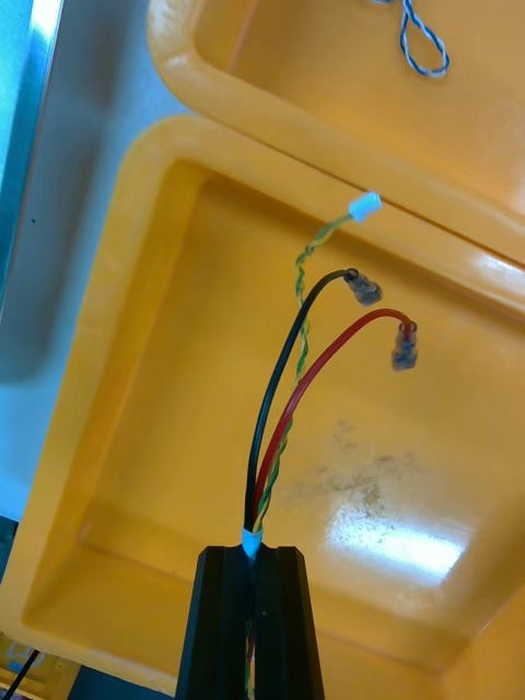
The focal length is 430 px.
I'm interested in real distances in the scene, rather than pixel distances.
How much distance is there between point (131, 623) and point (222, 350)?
0.188 meters

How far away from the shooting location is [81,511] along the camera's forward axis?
29.0 cm

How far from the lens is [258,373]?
252mm

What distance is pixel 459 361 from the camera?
241mm

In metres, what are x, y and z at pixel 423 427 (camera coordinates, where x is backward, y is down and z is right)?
(-0.257, 0.046, 0.102)

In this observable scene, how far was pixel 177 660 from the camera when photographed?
0.268 meters

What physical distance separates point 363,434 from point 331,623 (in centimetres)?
16.4

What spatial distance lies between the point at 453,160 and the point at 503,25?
0.055 m

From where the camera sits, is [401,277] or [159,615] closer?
[401,277]

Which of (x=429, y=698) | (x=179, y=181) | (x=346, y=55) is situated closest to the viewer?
(x=179, y=181)

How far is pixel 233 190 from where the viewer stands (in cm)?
21.7

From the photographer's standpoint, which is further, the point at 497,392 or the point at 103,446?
the point at 103,446

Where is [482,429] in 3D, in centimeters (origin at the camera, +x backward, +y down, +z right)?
(-25.5, 4.7, 13.7)

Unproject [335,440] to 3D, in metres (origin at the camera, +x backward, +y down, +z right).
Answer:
(-0.264, 0.055, 0.050)

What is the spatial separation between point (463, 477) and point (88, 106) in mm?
297

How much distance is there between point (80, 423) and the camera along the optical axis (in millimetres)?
198

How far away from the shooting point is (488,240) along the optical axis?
158 mm

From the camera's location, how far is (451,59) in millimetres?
192

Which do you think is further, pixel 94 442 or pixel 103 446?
pixel 103 446

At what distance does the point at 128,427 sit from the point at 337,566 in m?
0.173

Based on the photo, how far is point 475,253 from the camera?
0.160m

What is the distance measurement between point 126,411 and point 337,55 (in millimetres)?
220

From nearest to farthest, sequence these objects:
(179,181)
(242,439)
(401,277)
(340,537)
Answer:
(179,181) < (401,277) < (242,439) < (340,537)
